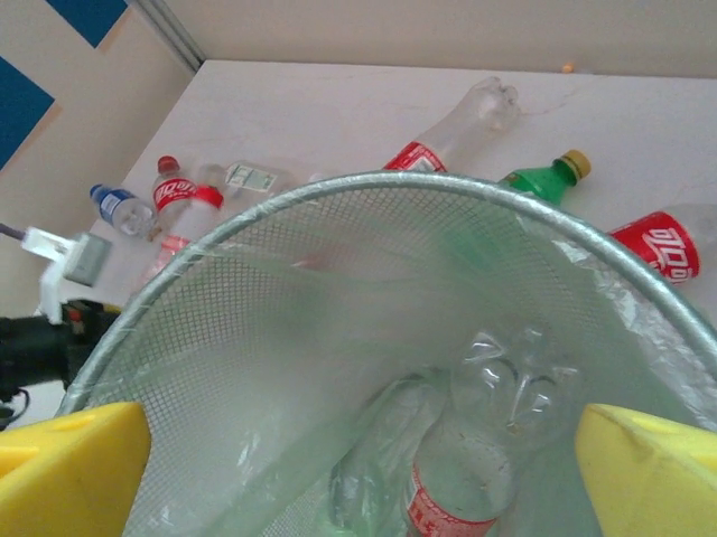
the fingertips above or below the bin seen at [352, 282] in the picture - below
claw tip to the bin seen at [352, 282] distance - 162 mm
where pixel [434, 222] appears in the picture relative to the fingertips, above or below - above
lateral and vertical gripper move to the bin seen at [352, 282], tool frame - left: 5 mm, down: 49 mm
